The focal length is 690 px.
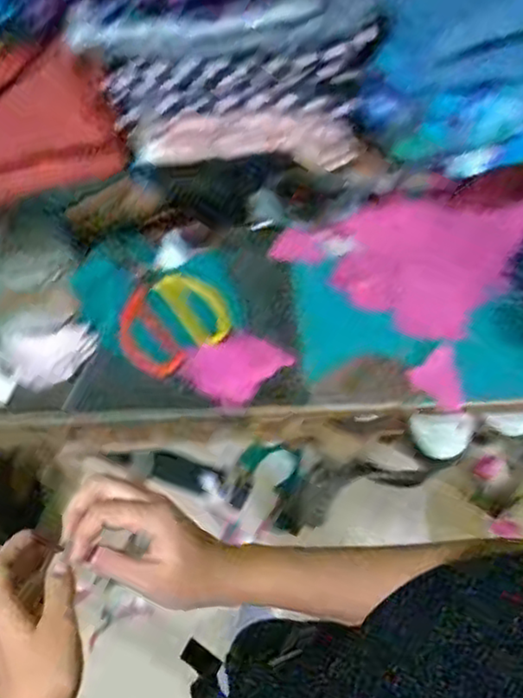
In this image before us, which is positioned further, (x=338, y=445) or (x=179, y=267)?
(x=338, y=445)

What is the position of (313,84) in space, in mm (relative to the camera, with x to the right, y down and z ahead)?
(36, -200, 617)

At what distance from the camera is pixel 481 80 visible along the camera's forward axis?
638 mm

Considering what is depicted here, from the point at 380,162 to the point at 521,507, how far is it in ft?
3.197

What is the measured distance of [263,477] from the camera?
1.408 m

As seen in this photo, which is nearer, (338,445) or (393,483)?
(338,445)

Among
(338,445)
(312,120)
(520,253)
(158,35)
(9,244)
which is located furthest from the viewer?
(338,445)

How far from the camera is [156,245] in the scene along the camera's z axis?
0.888 m

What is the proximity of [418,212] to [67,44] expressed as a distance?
53.7cm

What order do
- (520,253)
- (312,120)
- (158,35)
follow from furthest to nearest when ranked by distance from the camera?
(520,253), (312,120), (158,35)

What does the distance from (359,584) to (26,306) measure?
566 millimetres

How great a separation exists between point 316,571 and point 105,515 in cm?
14.5

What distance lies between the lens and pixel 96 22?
0.547 m

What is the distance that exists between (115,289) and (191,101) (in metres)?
0.290

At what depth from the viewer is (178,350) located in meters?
0.821

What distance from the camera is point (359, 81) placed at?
2.036ft

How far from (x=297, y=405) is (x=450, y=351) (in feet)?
0.684

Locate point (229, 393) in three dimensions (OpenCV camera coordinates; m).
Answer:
(-0.038, 0.053, 0.808)

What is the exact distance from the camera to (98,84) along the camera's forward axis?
22.54 inches

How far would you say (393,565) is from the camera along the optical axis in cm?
45.9

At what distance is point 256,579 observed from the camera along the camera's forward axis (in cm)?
43.8

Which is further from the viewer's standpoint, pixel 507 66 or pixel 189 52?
pixel 507 66

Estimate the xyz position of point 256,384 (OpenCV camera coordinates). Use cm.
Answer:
(-0.7, 4.4, 81.3)
